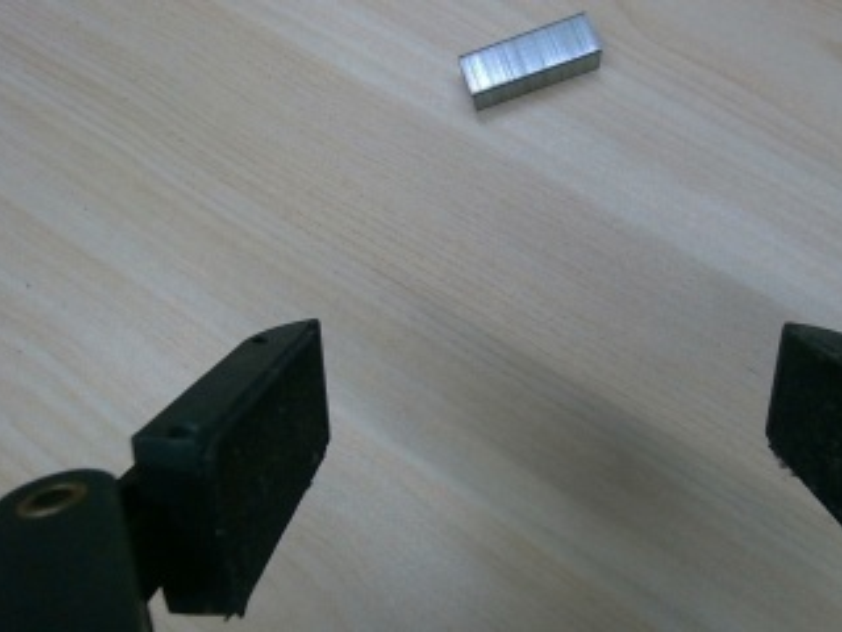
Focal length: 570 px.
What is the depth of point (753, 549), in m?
0.13
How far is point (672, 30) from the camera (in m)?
0.15
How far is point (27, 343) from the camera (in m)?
0.16
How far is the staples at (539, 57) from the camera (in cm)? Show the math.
Physical span ≈ 3.6 cm
Edges: (467, 84), (598, 37)
Span in the image = √((598 − 467)² + (84 − 37)²) = 139 px
Distance = focal length × physical span ÷ span in the image = 570 × 3.6 ÷ 139 = 14.8 cm
